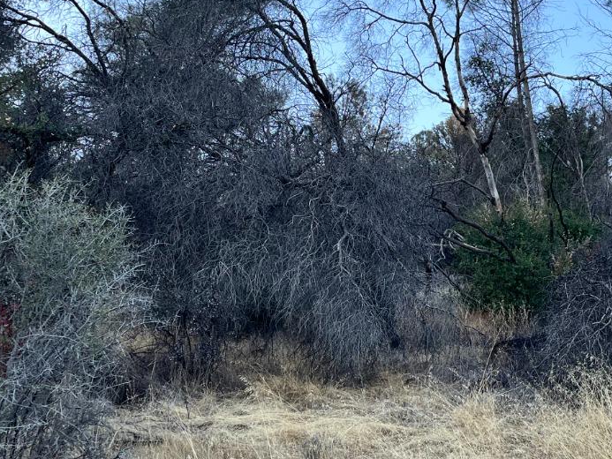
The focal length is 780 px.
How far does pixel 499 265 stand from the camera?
1301 cm

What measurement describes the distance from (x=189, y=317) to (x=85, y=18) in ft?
19.1

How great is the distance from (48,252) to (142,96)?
4713 millimetres

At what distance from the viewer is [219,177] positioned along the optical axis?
1052 cm

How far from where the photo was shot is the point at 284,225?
414 inches

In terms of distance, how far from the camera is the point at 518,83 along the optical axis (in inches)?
567

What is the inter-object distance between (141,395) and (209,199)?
2.65 m

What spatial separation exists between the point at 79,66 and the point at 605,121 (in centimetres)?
1401

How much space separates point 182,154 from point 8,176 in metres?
2.09

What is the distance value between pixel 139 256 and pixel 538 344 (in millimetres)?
5342

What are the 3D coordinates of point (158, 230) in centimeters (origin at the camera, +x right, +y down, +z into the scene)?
(-192, 1, 1077)

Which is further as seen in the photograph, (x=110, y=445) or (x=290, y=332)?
(x=290, y=332)

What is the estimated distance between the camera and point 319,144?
11.0 meters

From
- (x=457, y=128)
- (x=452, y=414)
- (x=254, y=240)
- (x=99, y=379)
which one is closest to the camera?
(x=99, y=379)

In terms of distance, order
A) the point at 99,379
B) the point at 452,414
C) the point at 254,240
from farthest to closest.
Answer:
the point at 254,240 > the point at 452,414 > the point at 99,379

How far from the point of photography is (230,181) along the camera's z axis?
1050cm

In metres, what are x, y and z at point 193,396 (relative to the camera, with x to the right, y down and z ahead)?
(-1.37, 2.11, 10.24)

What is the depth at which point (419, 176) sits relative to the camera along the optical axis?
37.2 feet

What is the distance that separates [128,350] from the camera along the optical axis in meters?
10.3

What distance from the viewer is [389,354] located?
36.2ft

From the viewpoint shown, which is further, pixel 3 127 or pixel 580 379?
pixel 3 127

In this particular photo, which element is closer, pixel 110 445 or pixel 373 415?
pixel 110 445

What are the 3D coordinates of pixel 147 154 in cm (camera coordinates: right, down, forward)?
(-202, -98, 1055)
